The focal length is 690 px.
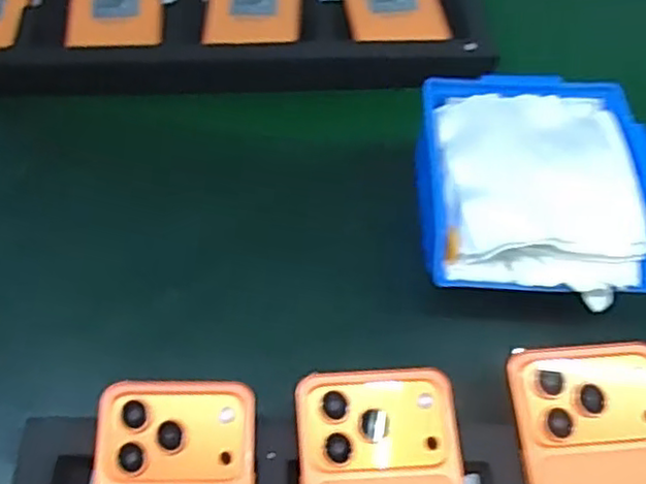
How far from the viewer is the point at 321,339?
0.408 m

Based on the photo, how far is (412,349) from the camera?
0.403 metres

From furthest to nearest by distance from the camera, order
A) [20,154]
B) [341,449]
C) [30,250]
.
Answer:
[20,154]
[30,250]
[341,449]

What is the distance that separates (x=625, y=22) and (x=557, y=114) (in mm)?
482

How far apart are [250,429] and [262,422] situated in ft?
0.060

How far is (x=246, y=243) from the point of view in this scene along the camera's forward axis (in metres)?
0.440

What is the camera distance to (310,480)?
33.5 centimetres

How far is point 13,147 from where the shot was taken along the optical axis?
461 millimetres

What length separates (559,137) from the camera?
1.349 feet

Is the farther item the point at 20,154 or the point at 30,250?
the point at 20,154

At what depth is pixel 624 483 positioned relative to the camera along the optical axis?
34.4cm

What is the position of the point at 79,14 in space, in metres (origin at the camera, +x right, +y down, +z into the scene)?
(-0.195, -0.182, 0.536)

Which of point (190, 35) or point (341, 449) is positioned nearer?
point (341, 449)

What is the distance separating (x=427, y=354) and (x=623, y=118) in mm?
185

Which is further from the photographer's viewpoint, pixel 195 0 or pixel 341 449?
pixel 195 0

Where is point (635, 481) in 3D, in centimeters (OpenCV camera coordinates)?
(14.9, 11.5, 34.4)

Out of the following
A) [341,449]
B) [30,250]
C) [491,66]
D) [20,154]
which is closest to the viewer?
[341,449]

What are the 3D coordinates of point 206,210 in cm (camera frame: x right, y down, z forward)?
(-7.7, -2.1, 44.6)

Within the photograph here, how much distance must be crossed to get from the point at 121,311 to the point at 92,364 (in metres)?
0.036

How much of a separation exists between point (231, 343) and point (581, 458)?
0.194m

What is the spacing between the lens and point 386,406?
349 millimetres

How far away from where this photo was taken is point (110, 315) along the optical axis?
0.407 meters

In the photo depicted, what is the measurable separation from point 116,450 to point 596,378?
0.241 m
